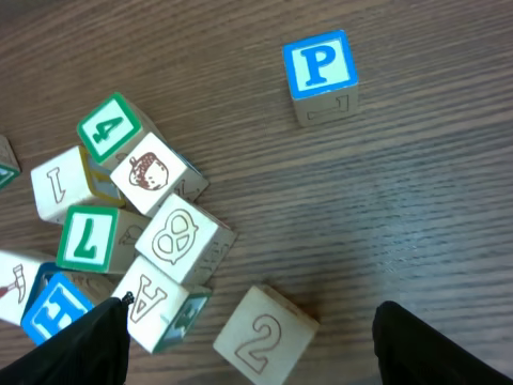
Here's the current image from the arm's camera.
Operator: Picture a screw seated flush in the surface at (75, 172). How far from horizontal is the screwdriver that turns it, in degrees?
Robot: 88°
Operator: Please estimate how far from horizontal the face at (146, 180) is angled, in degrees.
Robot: 1°
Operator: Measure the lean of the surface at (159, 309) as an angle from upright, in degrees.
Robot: 88°
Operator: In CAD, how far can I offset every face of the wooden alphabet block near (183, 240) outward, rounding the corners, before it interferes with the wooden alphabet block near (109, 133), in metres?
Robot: 0.036 m
